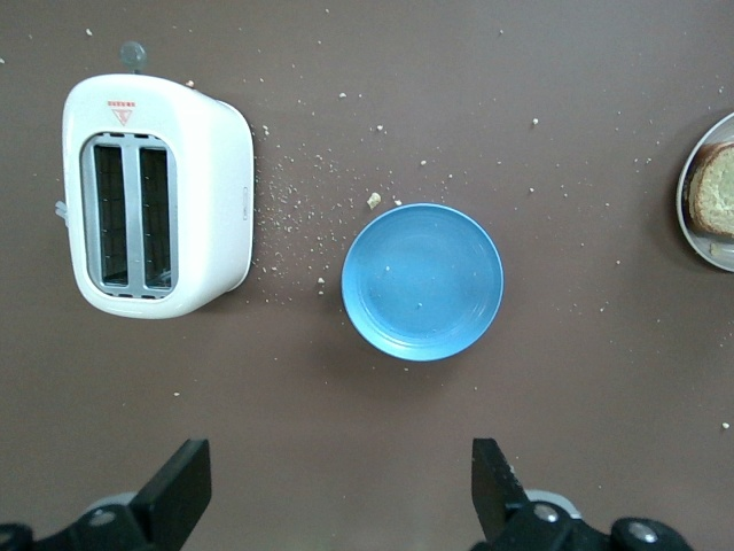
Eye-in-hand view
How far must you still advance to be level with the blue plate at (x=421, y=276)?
401 mm.
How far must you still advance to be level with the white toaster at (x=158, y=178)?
261 mm.
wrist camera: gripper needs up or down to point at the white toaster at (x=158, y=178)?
Up.
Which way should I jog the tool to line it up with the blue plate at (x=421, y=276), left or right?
Right.
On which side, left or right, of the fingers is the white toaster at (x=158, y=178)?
Left.
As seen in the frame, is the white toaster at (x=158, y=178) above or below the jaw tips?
Above.
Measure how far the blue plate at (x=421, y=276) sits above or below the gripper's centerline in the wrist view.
33 mm up.
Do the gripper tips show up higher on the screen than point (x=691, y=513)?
Yes.
